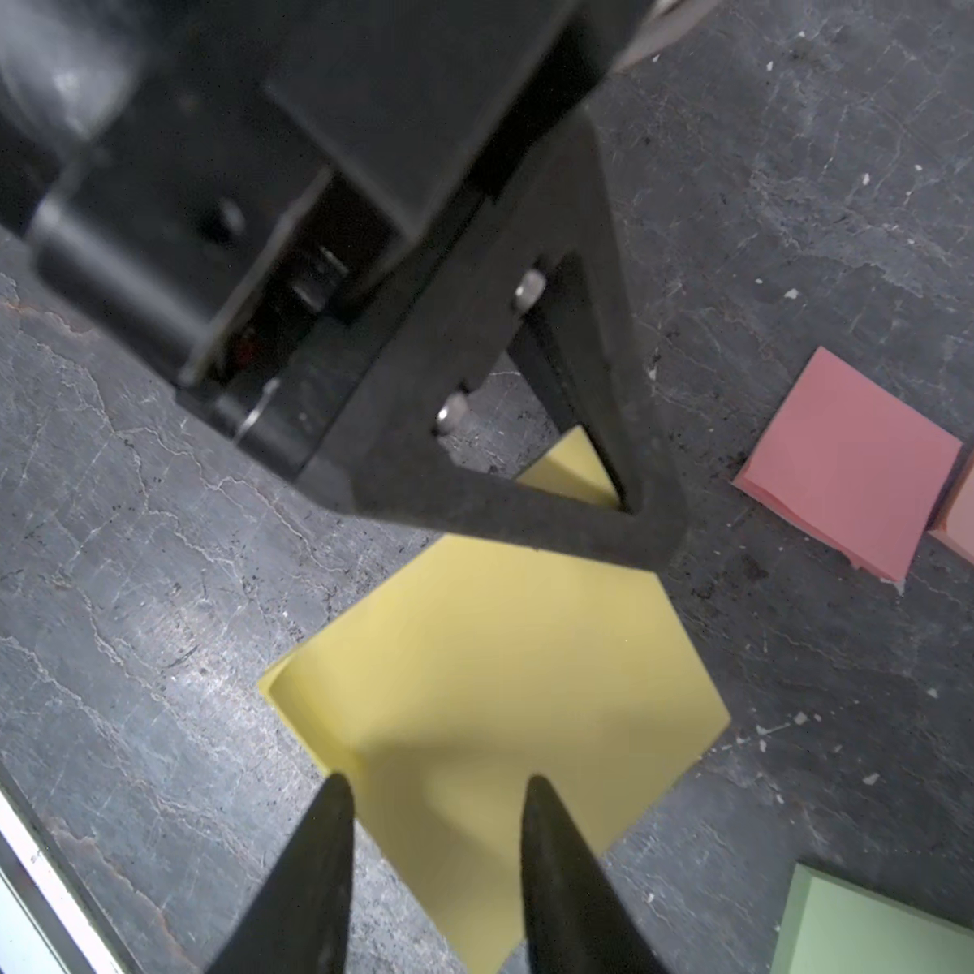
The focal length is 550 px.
I want to add a text label beside the salmon square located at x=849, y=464 on its side facing the gripper. Should it go to the right or left of the salmon square?
1) right
2) left
2
If the next step is backing off from the salmon square, which way, left or right in the camera image, should the gripper head?
1) left
2) right
1
